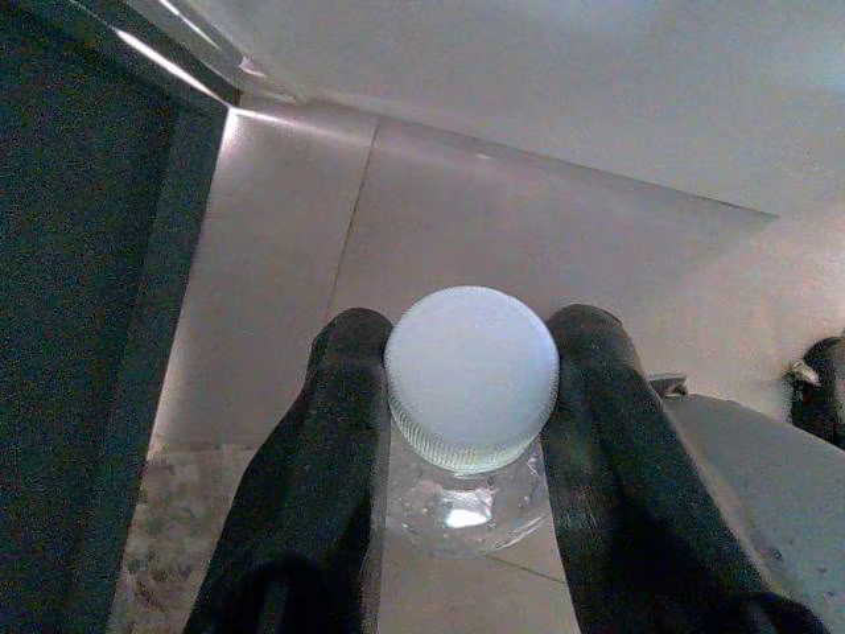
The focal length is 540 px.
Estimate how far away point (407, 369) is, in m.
0.085
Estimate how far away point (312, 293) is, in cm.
68.4
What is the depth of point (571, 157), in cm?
60.0
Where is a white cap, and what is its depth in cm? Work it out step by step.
Location: (470, 355)
Opposite edges: (471, 287), (471, 472)
Size in the image = 472 - 287 = 185 px
Actual size ≈ 3.1 cm
Distance from the camera = focal length × actual size / size in the image = 540 × 3.1 / 185 = 9.0 cm
